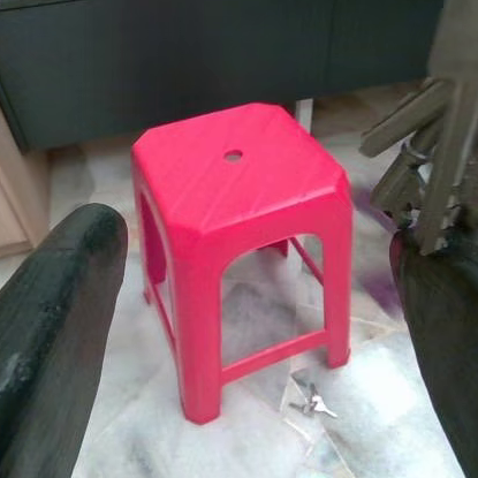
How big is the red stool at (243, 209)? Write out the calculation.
Actual size: about 44.5 cm
Opposite edges: (233, 108), (260, 368)
Size in pixels = sqrt((260 - 233)^2 + (368 - 108)^2) = 261 px
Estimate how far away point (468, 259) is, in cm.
7.9
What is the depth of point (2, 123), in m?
1.01
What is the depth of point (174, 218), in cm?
60.7
